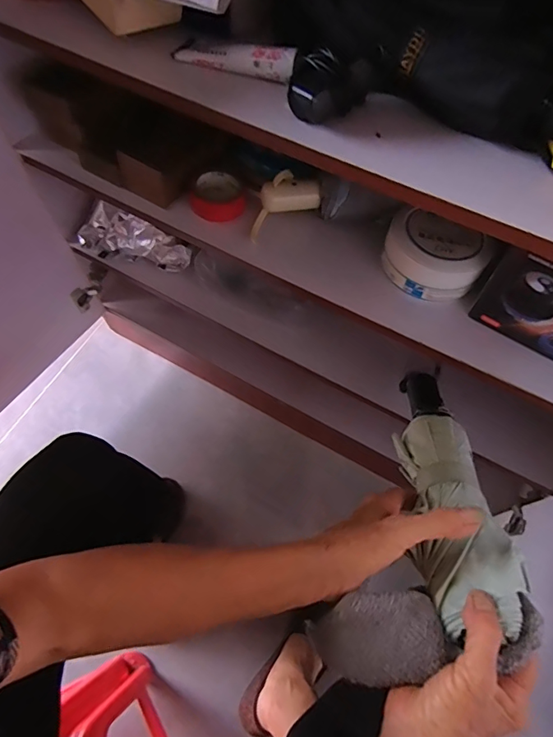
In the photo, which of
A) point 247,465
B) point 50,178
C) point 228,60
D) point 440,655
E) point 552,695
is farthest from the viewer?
point 247,465

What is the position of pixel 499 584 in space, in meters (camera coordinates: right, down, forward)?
(0.158, 0.153, 0.321)

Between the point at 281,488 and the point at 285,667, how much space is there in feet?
0.895

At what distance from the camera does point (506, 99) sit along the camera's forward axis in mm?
301

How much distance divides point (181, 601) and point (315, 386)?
0.454m

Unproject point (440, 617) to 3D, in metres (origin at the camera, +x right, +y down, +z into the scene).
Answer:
(0.117, 0.177, 0.323)

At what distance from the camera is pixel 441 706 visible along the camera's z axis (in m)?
0.281

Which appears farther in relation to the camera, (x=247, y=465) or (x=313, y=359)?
(x=247, y=465)

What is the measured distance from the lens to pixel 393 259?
46.4 cm

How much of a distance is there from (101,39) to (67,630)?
1.473ft

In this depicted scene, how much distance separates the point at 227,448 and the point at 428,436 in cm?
49.1

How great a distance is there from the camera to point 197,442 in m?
0.857

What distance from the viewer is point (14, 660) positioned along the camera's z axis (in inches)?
9.77

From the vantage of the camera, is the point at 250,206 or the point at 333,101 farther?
the point at 250,206

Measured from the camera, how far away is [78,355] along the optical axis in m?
0.898

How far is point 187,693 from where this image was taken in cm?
66.5

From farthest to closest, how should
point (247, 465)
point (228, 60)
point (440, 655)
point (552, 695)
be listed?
point (247, 465) → point (552, 695) → point (228, 60) → point (440, 655)

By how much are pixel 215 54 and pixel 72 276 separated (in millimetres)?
481

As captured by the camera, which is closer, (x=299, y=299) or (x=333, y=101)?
(x=333, y=101)

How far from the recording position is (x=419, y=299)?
0.467 metres

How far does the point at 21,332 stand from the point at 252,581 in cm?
61.8

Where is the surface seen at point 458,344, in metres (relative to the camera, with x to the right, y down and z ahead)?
(0.178, -0.023, 0.443)

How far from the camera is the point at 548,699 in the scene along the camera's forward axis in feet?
1.323
